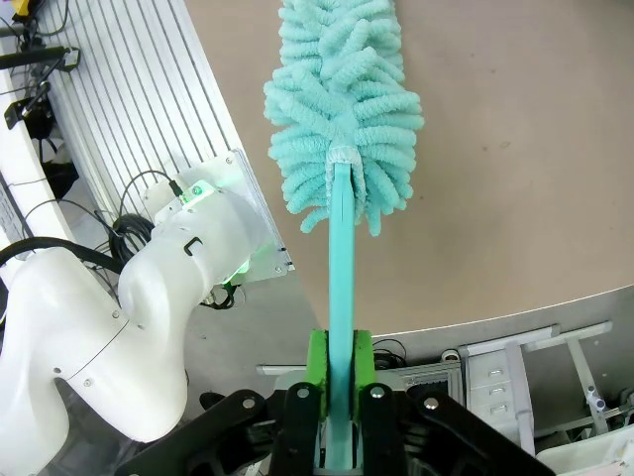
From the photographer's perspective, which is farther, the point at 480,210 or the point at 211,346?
the point at 211,346

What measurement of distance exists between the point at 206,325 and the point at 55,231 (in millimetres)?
1107

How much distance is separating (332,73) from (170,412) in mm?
372

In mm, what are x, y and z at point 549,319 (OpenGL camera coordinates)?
(991, -294, -1228)

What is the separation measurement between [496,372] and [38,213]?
5.220 feet

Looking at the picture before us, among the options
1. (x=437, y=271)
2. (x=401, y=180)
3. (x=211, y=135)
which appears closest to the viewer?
(x=401, y=180)

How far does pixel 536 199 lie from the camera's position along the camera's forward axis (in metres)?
0.33

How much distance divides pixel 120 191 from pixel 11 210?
36.0cm

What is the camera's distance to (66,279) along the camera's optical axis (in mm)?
291

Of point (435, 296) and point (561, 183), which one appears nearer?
point (561, 183)

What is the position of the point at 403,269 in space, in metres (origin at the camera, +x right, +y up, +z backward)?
(0.117, -0.026, -0.428)

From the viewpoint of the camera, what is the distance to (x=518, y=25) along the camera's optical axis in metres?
0.25

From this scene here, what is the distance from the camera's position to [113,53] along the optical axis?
540 millimetres

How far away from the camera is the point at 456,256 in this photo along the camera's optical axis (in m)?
0.40

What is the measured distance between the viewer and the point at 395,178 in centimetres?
14.2

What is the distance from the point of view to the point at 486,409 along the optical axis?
1.13 m

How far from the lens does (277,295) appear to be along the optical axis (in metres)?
1.46

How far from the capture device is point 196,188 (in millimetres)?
625

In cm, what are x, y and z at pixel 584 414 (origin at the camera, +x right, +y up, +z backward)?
(150.3, -89.8, -137.8)

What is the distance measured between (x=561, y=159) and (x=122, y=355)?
1.605ft

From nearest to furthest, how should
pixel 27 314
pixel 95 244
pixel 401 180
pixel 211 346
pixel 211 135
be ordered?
1. pixel 401 180
2. pixel 27 314
3. pixel 211 135
4. pixel 95 244
5. pixel 211 346

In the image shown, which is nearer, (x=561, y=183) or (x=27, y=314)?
(x=27, y=314)

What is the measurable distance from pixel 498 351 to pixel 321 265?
119.5 cm
